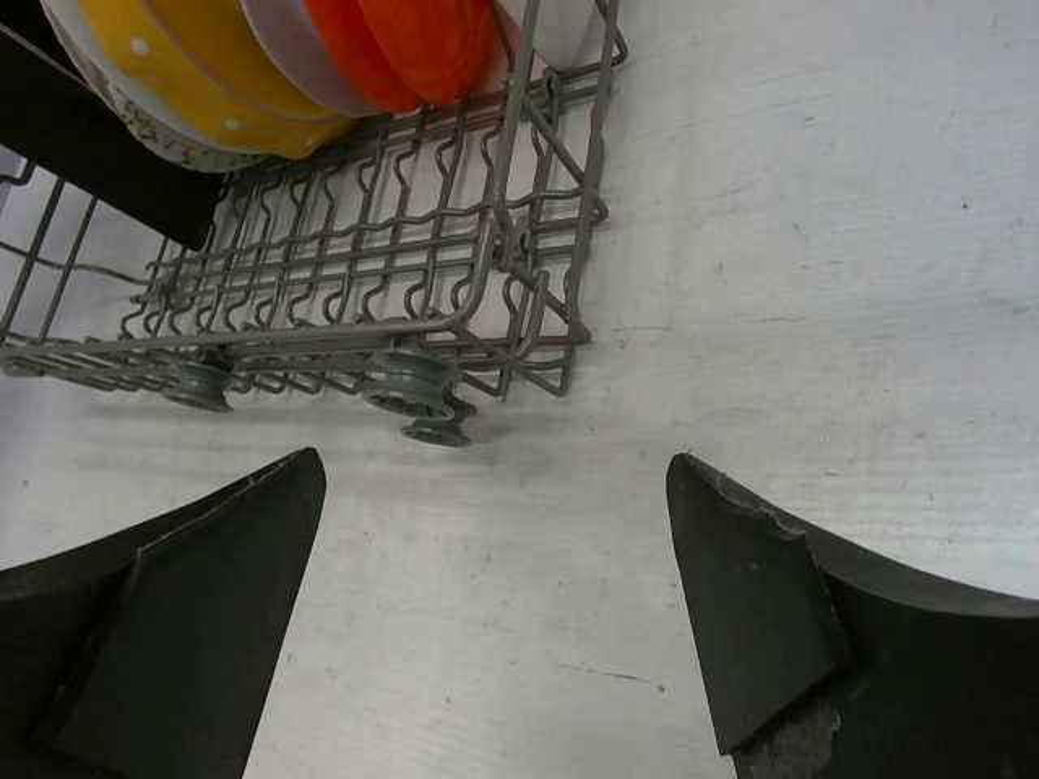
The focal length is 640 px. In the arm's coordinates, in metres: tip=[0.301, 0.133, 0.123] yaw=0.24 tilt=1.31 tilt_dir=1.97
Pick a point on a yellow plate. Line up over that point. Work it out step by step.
Yellow plate: pixel (127, 33)
Going straight down, the gripper lands at: (650, 537)
Gap right in the picture ≈ -0.166 m
Gap up in the picture ≈ 0.204 m
Picture right, in the arm's axes = (cos(yaw), sin(yaw)) = (cos(0.24), sin(0.24)) = (0.971, 0.238)
Picture up, in the arm's axes = (-sin(yaw), cos(yaw)) = (-0.238, 0.971)
Move = gap right × picture right + gap up × picture up = -0.166 × (0.971, 0.238) + 0.204 × (-0.238, 0.971) = (-0.210, 0.159) m
Target = tip + move = (0.301, 0.133) + (-0.210, 0.159) = (0.091, 0.292) m
Length of the move = √((-0.210)² + 0.159²) = 0.263 m
Lined up before the move (within 0.02 m)? 0.263 ≥ 0.02, so no
